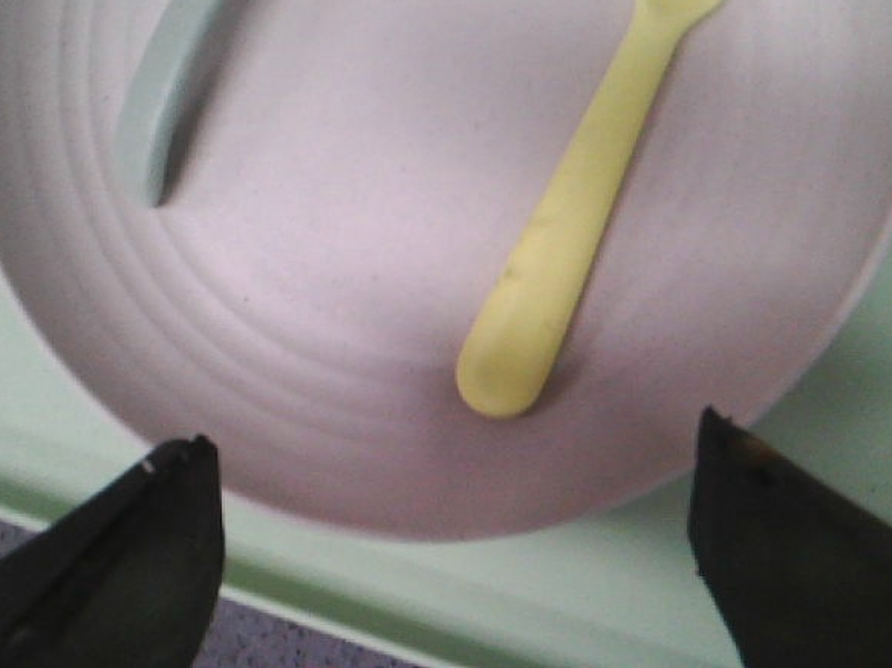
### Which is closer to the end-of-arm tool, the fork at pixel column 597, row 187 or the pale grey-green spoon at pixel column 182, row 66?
Closer one's the fork.

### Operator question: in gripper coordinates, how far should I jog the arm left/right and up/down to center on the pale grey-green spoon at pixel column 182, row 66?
Shift 70 mm to the left and 54 mm up.

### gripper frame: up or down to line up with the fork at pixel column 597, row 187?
In gripper coordinates, pointing straight at the fork at pixel column 597, row 187 requires the gripper to move up.

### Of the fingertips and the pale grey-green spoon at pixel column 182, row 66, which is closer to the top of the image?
The pale grey-green spoon at pixel column 182, row 66 is closer to the top edge than the fingertips.

